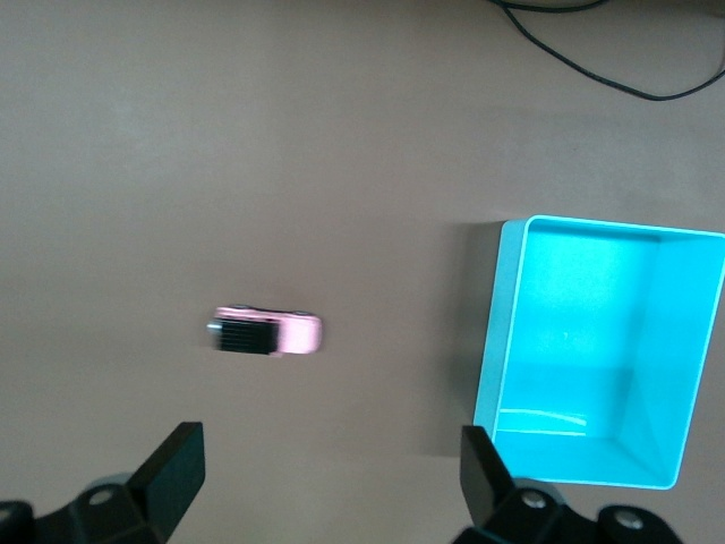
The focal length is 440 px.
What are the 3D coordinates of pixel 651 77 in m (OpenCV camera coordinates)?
(0.363, -0.248, 0.549)

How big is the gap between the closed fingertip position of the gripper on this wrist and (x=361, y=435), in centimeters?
48.6

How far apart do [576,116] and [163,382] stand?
2.120ft

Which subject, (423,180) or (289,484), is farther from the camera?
(289,484)

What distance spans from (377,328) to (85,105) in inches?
17.98

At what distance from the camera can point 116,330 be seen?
578mm

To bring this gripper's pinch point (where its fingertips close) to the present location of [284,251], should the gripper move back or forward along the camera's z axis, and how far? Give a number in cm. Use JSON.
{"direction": "forward", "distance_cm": 40.5}

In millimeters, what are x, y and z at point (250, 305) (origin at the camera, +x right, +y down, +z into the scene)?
(-151, 42, 581)

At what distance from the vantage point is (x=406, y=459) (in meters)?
0.63

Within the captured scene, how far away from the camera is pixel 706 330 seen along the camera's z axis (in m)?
0.50

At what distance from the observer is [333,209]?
56.2 cm

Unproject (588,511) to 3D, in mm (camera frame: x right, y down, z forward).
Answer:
(335, 356, 650)

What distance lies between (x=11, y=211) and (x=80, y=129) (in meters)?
0.14

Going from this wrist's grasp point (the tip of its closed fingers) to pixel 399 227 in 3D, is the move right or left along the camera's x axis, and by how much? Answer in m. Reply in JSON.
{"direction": "right", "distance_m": 0.055}

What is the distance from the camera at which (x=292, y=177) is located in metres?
0.55

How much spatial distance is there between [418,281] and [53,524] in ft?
1.66

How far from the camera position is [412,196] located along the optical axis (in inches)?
22.20

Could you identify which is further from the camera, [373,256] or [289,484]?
[289,484]

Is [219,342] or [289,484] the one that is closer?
[219,342]

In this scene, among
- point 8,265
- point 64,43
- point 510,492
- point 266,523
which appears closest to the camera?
point 510,492

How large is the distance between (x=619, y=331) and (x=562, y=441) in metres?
0.17

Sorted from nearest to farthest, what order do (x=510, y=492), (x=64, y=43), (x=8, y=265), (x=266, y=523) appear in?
1. (x=510, y=492)
2. (x=64, y=43)
3. (x=8, y=265)
4. (x=266, y=523)

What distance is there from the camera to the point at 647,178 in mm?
572

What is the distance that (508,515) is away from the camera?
0.326 ft

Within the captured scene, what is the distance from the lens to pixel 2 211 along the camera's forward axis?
1.788 feet

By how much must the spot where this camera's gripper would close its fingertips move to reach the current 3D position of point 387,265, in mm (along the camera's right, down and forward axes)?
(41, -70, 415)

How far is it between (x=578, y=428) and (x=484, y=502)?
1.994 ft
